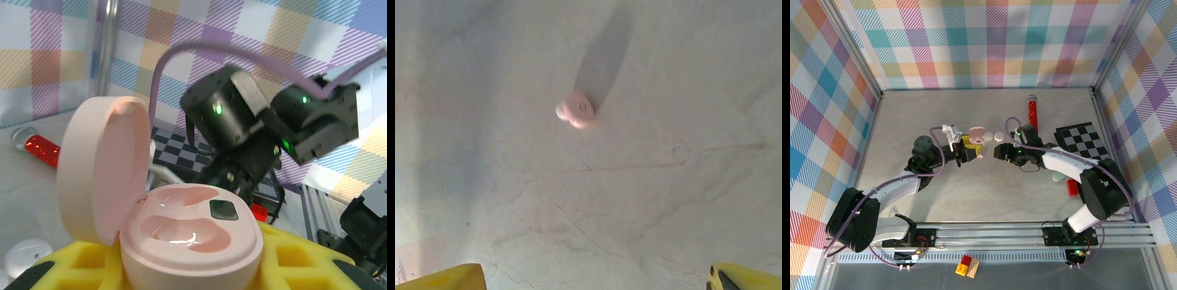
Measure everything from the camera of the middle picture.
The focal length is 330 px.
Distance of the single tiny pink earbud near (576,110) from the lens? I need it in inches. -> 7.3
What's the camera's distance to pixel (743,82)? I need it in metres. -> 0.135
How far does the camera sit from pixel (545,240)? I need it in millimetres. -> 231
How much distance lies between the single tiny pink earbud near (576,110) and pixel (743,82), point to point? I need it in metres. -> 0.087
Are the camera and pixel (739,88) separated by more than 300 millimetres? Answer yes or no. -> no
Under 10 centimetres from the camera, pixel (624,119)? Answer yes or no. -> no
